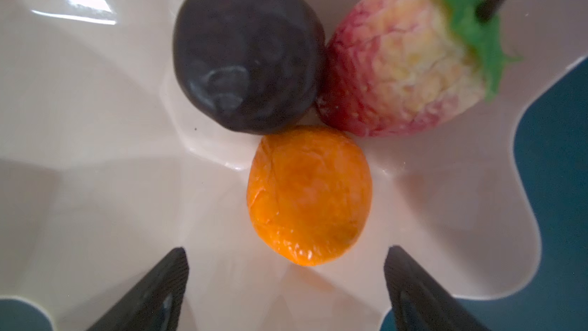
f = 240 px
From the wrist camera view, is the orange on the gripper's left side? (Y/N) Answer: N
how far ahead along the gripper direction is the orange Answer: 0.014 m
